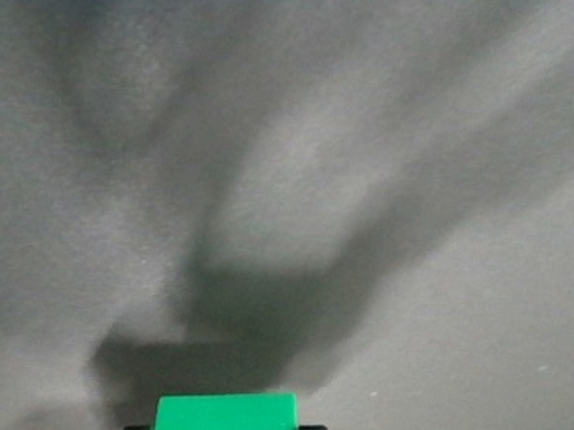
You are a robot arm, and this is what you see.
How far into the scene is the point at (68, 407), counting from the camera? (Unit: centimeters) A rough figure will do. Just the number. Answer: 20
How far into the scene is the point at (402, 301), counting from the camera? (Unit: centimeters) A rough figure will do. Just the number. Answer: 17
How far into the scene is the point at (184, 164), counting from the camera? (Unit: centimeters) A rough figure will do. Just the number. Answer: 14
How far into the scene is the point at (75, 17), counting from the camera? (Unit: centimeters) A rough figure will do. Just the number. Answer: 12
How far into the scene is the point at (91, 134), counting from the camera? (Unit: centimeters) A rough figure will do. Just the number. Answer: 14
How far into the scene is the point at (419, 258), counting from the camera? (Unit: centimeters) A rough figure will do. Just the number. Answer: 16
